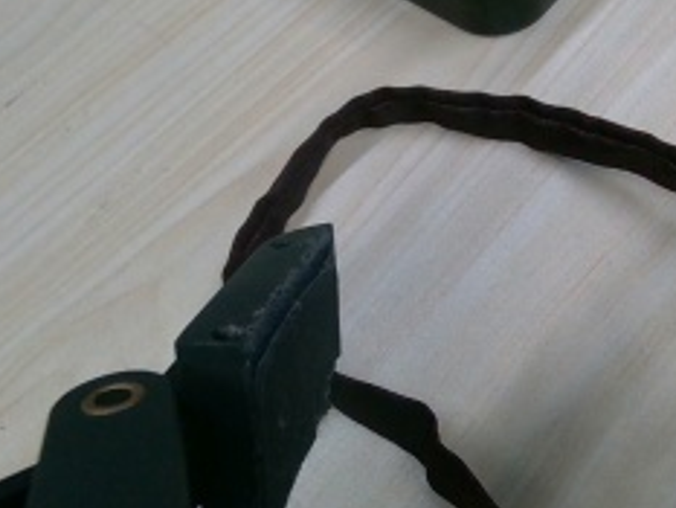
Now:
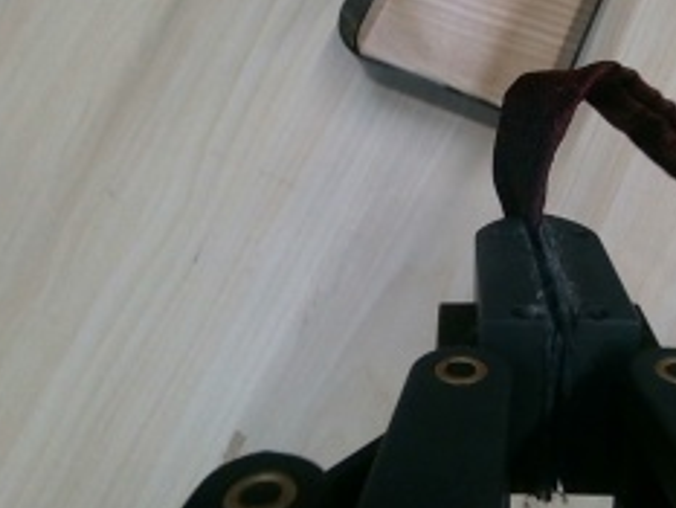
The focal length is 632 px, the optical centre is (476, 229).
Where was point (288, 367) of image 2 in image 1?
[50, 260]
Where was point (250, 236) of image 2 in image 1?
[89, 89]
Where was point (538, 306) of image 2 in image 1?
on the gripper
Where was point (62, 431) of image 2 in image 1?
out of view
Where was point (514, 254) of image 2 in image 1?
on the gripper
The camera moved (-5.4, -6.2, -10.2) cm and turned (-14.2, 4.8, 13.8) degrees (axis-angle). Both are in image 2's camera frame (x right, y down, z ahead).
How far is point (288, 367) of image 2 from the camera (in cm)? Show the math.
In image 1: (50, 260)
Lens distortion: small
Corrected for the turn = (50, 260) rotated by (14.2, -4.8, -13.8) degrees = (-28, 215)
Parallax in x = -28 - 288 = -316 px
Pixels from centre = -28 - 476 = -504 px
Depth = (focal length × move right - pixels from centre × move ahead) / parallax = (632 × (-5.4) - (-504) × (-10.2)) / (-316) = (-3412.8 - 5140.8) / (-316) = -8553.6 / (-316) = 27.1 cm
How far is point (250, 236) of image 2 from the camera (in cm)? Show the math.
In image 1: (89, 89)
Lens distortion: small
Corrected for the turn = (89, 89) rotated by (14.2, -4.8, -13.8) degrees = (-67, 20)
Parallax in x = -67 - 250 = -317 px
Pixels from centre = -67 - 476 = -543 px
Depth = (focal length × move right - pixels from centre × move ahead) / parallax = (632 × (-5.4) - (-543) × (-10.2)) / (-317) = (-3412.8 - 5538.6) / (-317) = -8951.4 / (-317) = 28.2 cm
